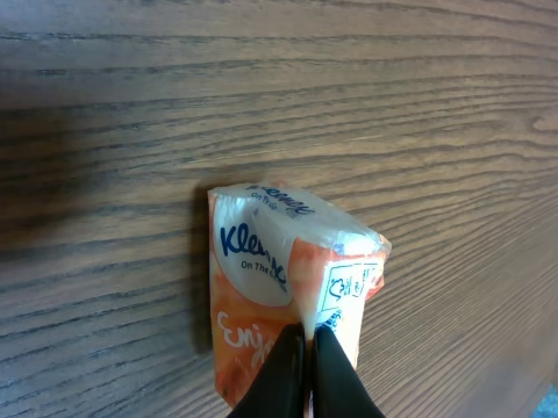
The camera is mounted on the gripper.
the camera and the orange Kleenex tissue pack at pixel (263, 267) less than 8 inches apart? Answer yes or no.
yes
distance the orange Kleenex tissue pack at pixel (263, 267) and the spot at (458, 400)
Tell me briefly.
Approximately 11.9 inches.
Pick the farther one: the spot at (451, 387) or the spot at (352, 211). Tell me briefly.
My answer is the spot at (451, 387).
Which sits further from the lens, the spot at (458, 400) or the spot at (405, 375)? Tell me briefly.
Farther: the spot at (458, 400)
